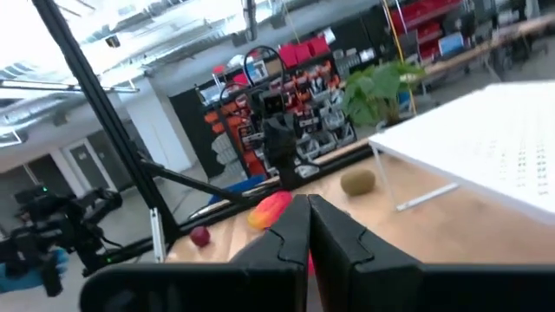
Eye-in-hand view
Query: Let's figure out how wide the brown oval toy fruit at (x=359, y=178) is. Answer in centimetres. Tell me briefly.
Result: For the brown oval toy fruit at (x=359, y=178), the width is 6.8 centimetres.
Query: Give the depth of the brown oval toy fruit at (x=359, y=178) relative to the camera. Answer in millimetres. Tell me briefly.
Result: The camera is separated from the brown oval toy fruit at (x=359, y=178) by 576 millimetres.
